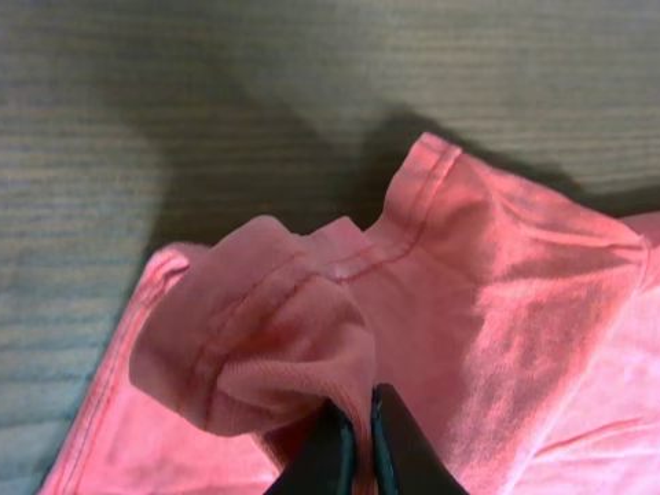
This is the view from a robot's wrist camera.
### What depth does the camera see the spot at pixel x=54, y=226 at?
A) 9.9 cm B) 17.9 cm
B

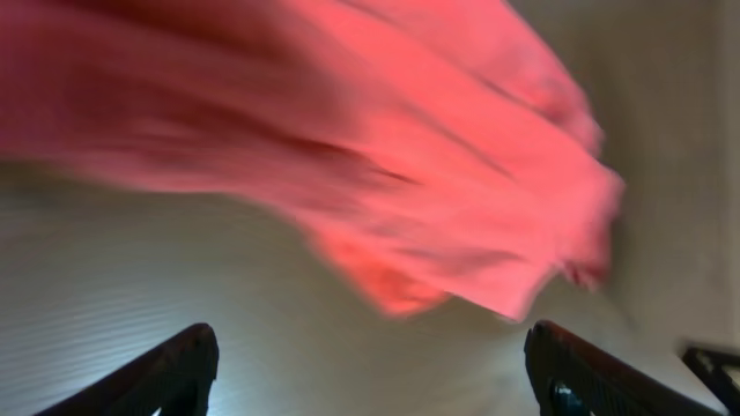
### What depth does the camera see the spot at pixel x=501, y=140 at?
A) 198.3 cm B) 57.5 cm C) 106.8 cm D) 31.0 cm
D

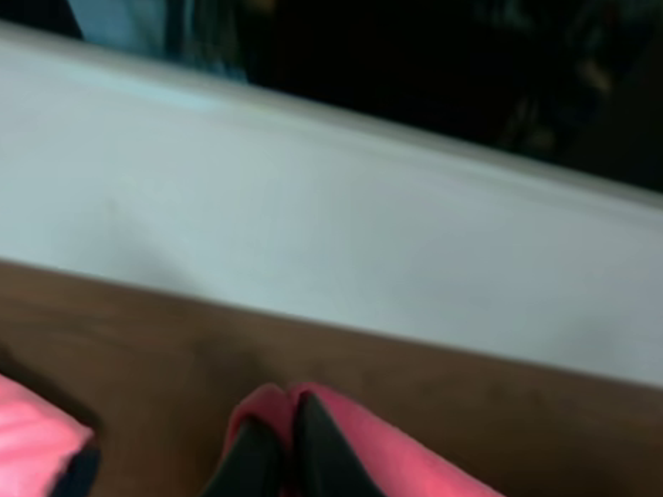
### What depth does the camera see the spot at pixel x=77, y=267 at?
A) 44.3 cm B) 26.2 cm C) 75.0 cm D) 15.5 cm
C

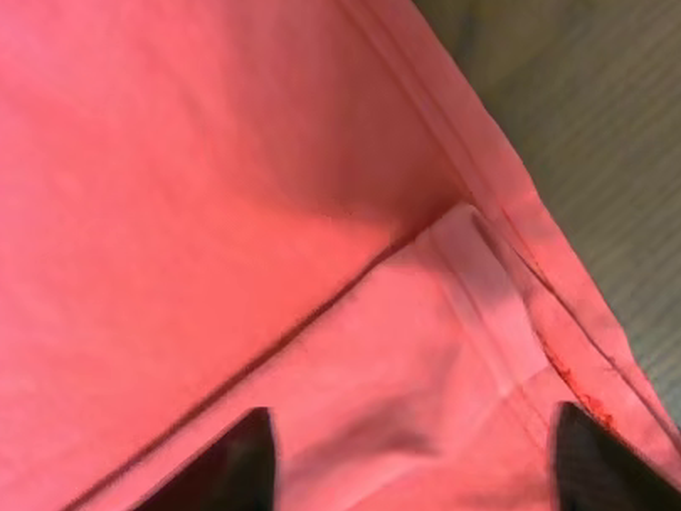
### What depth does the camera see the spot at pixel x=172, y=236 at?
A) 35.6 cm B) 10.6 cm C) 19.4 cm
C

